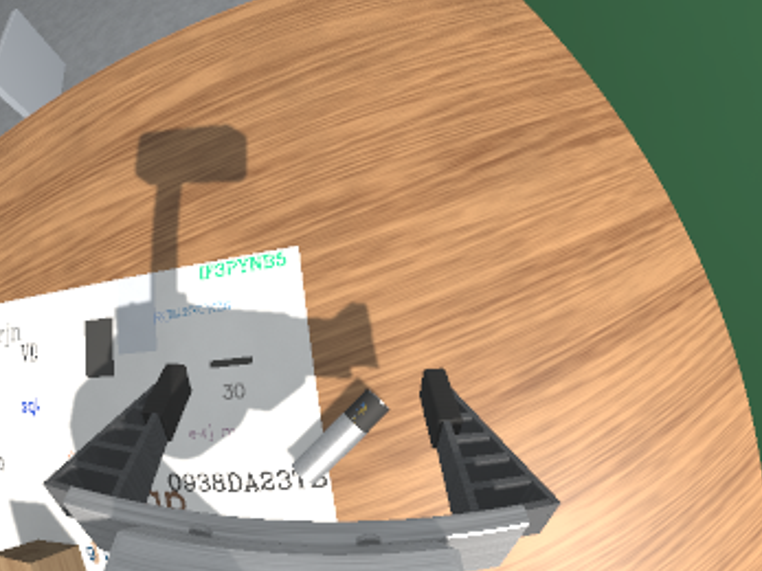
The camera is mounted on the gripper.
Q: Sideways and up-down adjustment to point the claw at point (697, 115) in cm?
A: Right by 27.0 centimetres; up by 10.4 centimetres
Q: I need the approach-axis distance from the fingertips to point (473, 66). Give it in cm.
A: 15.9 centimetres
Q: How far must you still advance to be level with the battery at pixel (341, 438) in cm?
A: 1.8 centimetres
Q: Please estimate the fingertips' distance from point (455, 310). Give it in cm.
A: 9.2 centimetres
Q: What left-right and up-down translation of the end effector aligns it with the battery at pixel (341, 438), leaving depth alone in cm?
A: Right by 1.3 centimetres; down by 4.7 centimetres
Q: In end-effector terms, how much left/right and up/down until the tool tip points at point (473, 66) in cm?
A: Right by 10.0 centimetres; up by 11.0 centimetres
